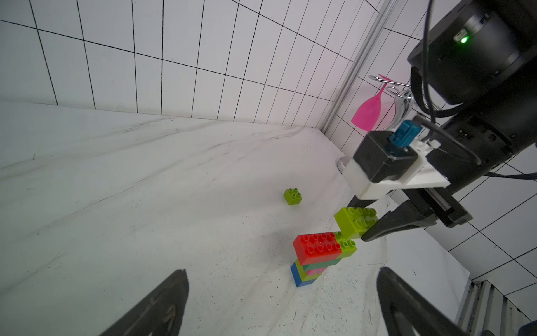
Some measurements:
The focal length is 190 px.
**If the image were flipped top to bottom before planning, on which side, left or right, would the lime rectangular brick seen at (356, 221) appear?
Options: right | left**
right

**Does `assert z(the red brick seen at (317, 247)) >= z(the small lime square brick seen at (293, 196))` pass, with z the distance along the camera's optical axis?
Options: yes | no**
no

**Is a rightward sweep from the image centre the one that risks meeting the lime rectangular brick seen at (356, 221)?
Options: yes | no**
yes

